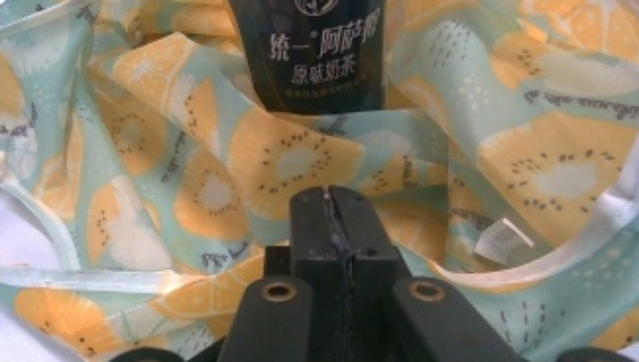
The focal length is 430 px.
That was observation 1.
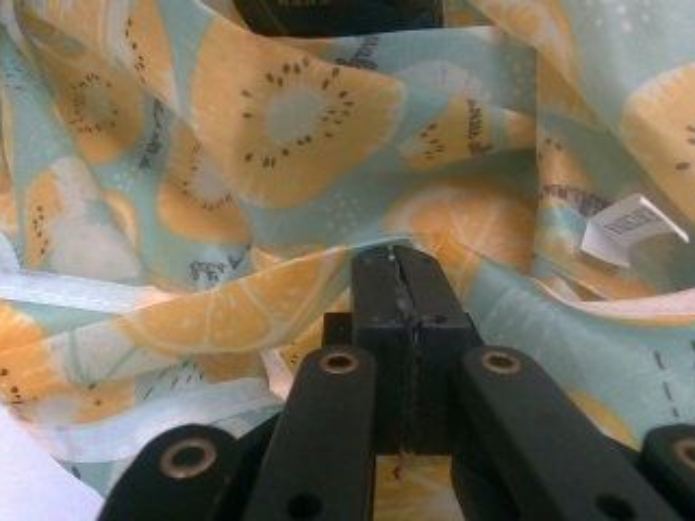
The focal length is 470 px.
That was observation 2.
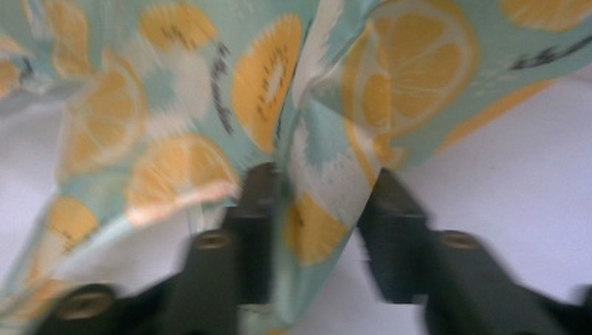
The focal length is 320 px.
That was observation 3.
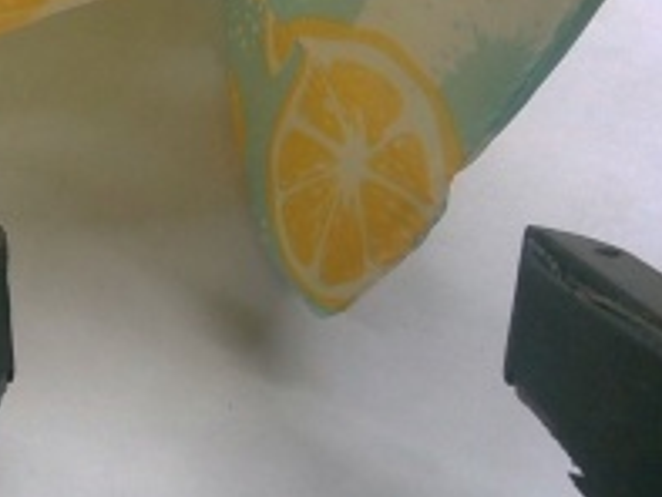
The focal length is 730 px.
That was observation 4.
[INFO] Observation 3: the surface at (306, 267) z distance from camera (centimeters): 9.0
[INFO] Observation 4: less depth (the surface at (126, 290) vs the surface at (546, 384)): surface at (546, 384)
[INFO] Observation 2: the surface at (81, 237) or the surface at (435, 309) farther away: surface at (81, 237)
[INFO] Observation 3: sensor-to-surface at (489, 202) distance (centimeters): 16.0
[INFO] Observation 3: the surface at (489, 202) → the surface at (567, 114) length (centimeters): 7.8
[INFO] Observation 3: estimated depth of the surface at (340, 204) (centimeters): 8.5
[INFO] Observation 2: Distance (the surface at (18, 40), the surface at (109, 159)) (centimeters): 4.4
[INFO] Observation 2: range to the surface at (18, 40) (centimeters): 15.0
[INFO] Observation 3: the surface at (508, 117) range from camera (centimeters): 18.4
